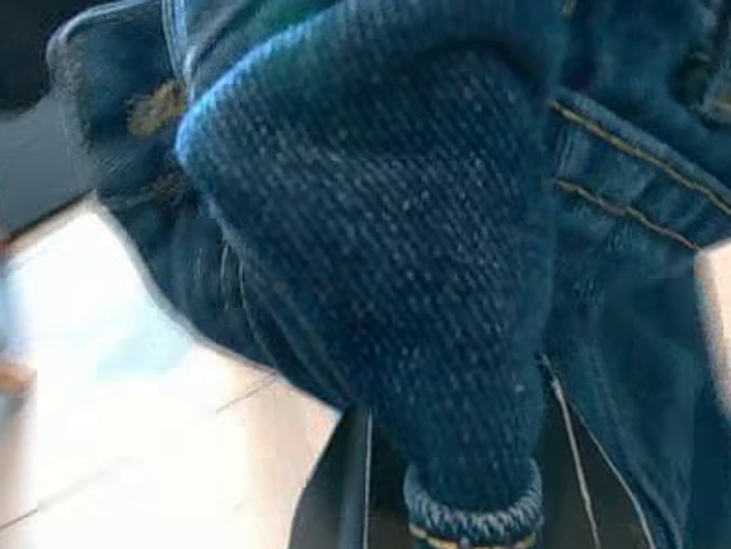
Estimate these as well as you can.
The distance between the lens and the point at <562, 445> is eight centimetres.
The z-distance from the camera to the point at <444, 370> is six centimetres.
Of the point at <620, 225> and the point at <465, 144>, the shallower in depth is the point at <465, 144>.
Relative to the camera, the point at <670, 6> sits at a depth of eight centimetres.
